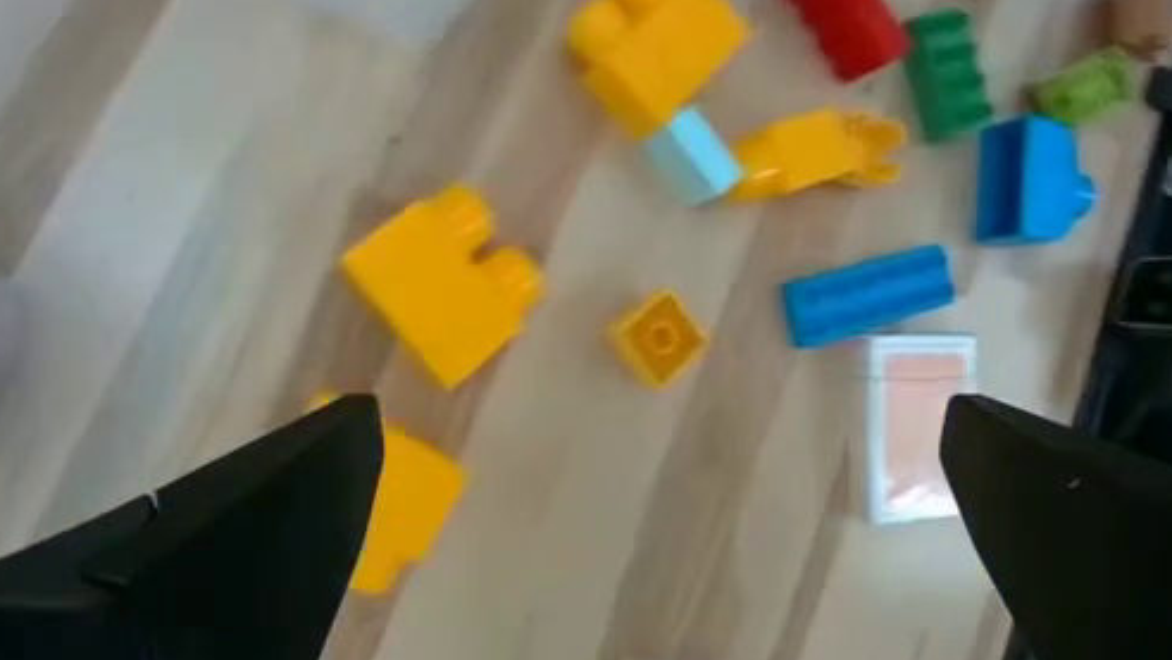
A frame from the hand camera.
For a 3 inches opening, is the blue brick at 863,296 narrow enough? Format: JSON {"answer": true}
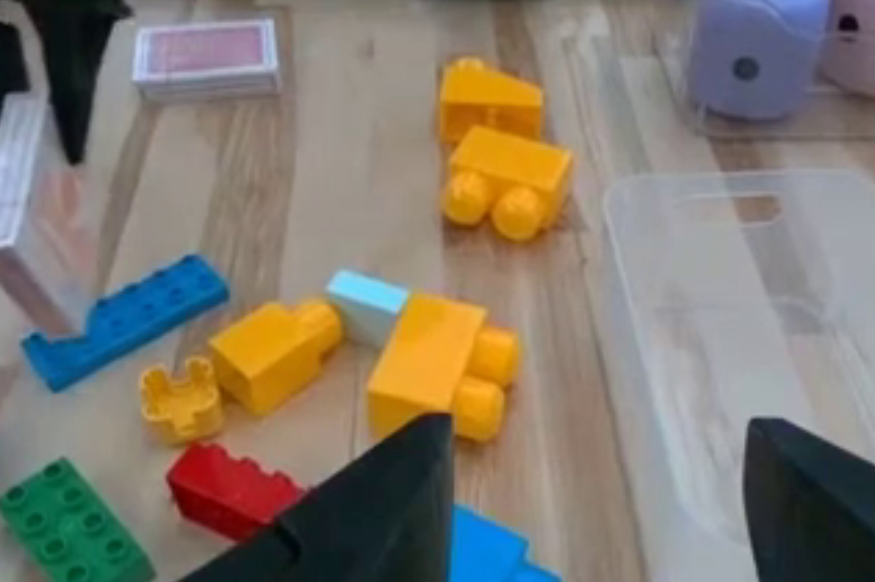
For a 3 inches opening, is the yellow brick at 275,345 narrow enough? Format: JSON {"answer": true}
